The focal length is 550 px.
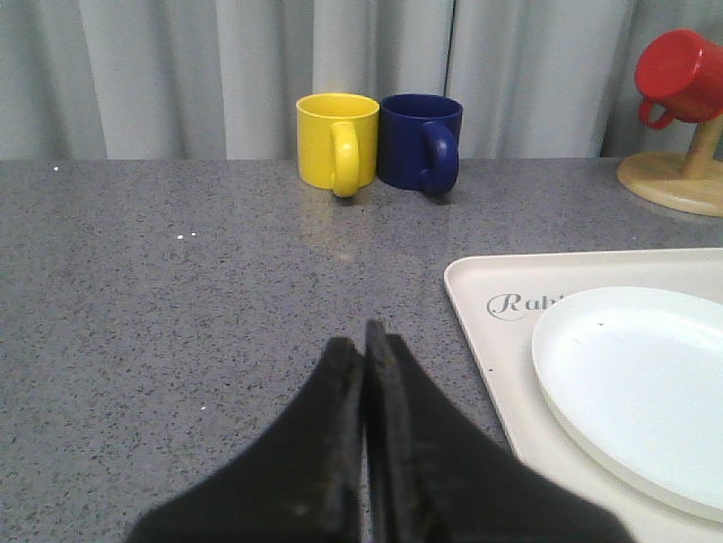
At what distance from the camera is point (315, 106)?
614 mm

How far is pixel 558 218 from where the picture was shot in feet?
1.803

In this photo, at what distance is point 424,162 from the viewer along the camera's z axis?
576mm

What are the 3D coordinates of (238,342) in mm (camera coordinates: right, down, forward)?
(-84, 65, 377)

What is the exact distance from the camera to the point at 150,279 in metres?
0.437

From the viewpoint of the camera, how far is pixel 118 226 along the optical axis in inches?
20.08

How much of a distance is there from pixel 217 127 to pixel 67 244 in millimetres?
243

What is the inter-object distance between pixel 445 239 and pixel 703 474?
26.9 centimetres

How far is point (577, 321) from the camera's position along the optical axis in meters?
0.394

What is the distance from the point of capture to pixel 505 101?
671 mm

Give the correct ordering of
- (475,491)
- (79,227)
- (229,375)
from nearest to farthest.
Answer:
(475,491), (229,375), (79,227)

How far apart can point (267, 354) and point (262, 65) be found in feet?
1.205

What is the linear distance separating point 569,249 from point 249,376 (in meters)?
0.307

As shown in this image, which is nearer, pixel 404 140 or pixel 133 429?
pixel 133 429

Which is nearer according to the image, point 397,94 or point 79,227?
point 79,227

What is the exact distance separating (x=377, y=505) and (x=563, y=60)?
0.635 metres

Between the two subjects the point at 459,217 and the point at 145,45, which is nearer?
the point at 459,217

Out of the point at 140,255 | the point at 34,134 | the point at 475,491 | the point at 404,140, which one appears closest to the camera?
the point at 475,491

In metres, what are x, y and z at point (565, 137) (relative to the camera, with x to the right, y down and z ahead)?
(0.247, -0.133, 0.680)

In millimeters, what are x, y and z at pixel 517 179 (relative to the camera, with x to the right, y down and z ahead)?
(177, -76, 633)

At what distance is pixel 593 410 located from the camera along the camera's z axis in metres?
0.332

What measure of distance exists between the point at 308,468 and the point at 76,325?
373 millimetres

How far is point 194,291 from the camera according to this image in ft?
1.400
